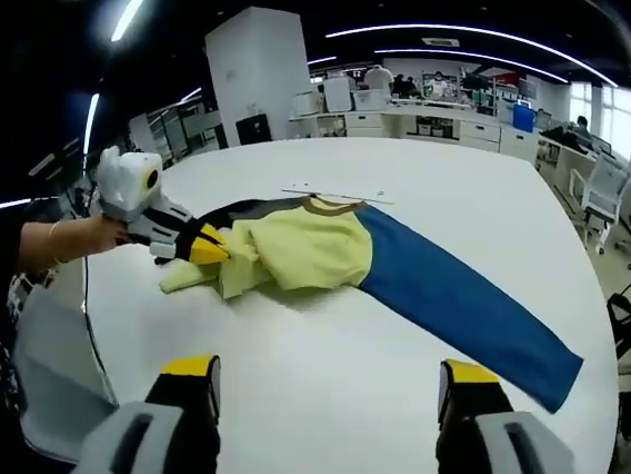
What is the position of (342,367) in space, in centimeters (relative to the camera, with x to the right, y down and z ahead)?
(2.6, 12.8, 20.5)

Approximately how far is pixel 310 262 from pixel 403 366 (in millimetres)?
173

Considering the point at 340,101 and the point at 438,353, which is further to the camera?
the point at 340,101

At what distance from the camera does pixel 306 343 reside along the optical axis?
0.776ft

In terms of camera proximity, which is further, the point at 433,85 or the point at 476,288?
the point at 433,85

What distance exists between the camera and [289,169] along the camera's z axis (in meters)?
0.756

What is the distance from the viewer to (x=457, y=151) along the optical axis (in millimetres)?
722

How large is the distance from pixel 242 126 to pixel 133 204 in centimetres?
285.6

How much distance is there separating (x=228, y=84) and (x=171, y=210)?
126.45 inches

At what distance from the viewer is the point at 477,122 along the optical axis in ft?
5.003

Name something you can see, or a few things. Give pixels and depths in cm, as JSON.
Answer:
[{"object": "table", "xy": [324, 334], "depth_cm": 24.2}, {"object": "blue sleeve", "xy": [469, 300], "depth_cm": 23.0}]

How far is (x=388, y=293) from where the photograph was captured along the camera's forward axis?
26.7 cm

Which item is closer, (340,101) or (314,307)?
(314,307)

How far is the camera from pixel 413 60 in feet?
14.027

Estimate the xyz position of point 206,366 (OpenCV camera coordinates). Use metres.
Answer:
(-0.049, 0.056, 0.083)

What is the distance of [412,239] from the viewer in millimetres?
342

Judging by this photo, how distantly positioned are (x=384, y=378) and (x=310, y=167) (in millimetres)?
662

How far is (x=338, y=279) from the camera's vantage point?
11.61 inches
